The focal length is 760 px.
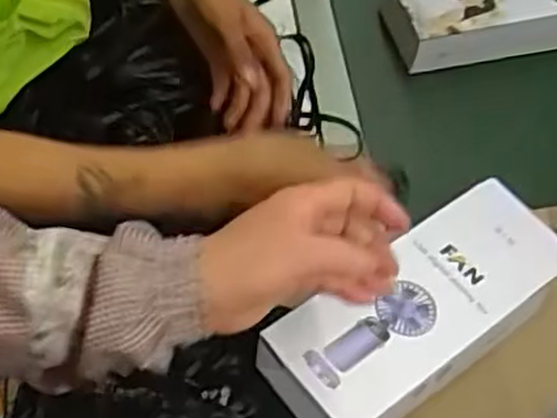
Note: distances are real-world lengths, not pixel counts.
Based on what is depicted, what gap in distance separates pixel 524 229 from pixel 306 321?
20.2 centimetres

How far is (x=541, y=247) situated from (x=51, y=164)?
38.8 cm

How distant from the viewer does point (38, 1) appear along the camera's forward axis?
1.984ft

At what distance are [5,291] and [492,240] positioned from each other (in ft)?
1.282

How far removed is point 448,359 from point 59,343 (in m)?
0.286

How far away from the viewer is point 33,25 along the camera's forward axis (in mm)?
605

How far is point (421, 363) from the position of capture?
0.552 meters

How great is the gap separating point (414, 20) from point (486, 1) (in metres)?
0.085

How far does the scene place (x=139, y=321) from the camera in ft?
1.261

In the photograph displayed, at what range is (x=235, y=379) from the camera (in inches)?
23.43

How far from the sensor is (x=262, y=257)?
0.403 meters

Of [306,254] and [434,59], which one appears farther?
[434,59]

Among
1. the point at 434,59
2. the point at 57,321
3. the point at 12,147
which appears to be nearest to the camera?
the point at 57,321

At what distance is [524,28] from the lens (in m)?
0.791

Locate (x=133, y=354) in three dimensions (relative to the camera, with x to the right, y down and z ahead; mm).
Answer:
(-74, 74, 386)

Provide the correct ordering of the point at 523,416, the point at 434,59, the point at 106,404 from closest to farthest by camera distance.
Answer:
the point at 106,404 < the point at 523,416 < the point at 434,59

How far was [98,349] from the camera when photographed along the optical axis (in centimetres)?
38.7

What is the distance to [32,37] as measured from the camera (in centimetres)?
61.1

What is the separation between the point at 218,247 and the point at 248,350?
0.716 ft

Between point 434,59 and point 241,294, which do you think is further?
point 434,59

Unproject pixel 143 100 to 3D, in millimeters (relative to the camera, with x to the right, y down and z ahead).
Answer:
(-114, -92, 629)

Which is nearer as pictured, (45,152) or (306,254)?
(306,254)

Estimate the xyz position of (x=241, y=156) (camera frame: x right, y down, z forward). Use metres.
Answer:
(-0.024, -0.035, 0.498)
